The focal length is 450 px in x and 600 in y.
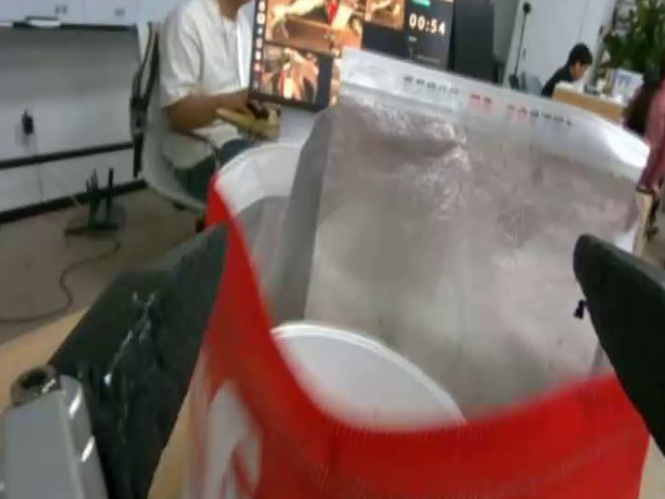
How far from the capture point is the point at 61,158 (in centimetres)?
272.2

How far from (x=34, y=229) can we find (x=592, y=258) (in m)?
3.073

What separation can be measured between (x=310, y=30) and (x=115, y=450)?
54.29 inches

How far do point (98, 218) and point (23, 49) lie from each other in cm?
75.9

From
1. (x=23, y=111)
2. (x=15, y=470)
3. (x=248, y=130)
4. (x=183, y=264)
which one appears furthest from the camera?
(x=23, y=111)

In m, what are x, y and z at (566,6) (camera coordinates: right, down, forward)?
(2.680, -2.086, 4.963)

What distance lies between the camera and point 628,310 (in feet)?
0.323

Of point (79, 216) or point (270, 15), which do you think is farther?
point (79, 216)

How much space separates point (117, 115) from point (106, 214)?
0.497 metres

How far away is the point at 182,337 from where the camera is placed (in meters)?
0.106

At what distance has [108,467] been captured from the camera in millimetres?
81

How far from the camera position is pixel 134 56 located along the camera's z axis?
293.5 cm

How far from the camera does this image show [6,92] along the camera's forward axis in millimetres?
2450

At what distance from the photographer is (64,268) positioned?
2379 millimetres

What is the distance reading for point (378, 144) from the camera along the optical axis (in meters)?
0.352

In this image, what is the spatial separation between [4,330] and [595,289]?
2.353m

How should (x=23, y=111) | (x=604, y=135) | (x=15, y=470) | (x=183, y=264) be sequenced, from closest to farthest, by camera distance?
(x=15, y=470)
(x=183, y=264)
(x=604, y=135)
(x=23, y=111)

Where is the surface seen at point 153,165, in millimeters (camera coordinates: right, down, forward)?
(-759, -269, 1975)

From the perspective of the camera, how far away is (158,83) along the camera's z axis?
183.9cm

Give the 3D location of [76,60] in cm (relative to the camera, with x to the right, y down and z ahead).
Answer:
(-146.1, -81.2, 267.4)

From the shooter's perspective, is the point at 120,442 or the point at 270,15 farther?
the point at 270,15

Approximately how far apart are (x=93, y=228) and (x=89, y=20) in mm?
861

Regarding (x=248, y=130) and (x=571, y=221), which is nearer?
(x=571, y=221)
